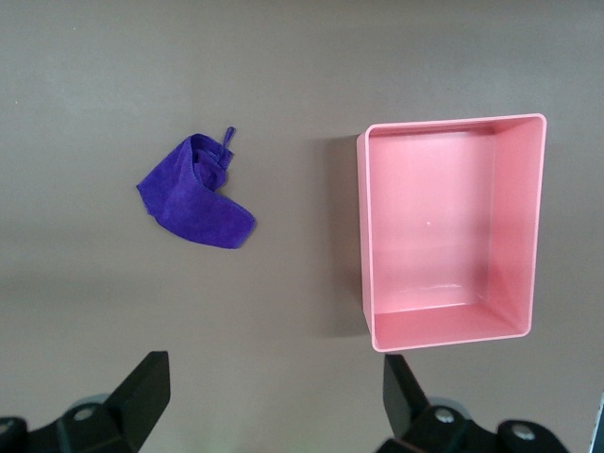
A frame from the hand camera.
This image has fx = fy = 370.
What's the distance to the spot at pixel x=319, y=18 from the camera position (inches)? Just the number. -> 20.4
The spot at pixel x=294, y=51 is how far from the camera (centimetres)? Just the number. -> 52.6
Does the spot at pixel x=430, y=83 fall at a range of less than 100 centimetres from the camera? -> Yes
